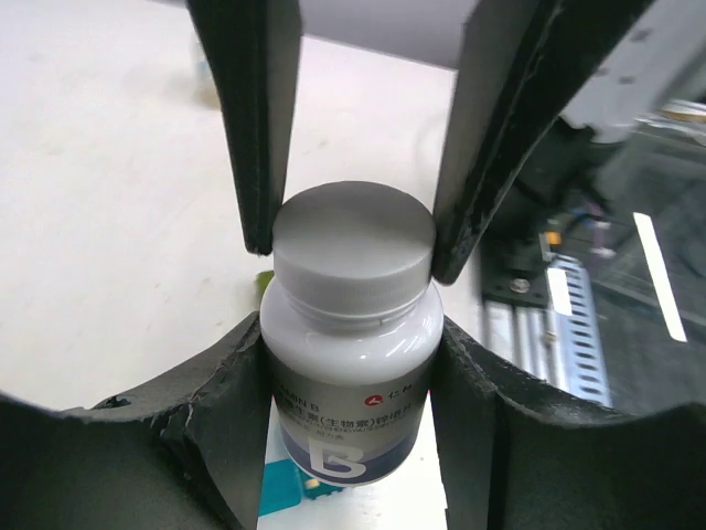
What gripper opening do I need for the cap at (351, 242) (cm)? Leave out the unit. 4
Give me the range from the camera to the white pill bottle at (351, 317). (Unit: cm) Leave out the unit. 9
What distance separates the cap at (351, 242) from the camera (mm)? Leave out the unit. 97
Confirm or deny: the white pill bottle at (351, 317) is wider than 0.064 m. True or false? false
